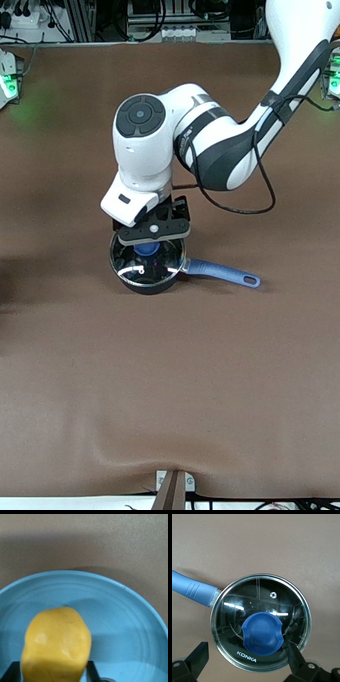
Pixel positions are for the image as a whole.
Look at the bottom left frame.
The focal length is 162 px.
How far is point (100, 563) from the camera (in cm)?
14.3
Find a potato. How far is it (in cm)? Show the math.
Position in the image: (55, 652)
Edges: (22, 651), (87, 663)
Apparent size = √((87 − 22)² + (663 − 651)²) = 66 px
Real size ≈ 5.3 cm
Depth = focal length × real size / apparent size = 162 × 5.3 / 66 = 13.0 cm
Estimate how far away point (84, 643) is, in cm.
12.3
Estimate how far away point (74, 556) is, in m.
0.143
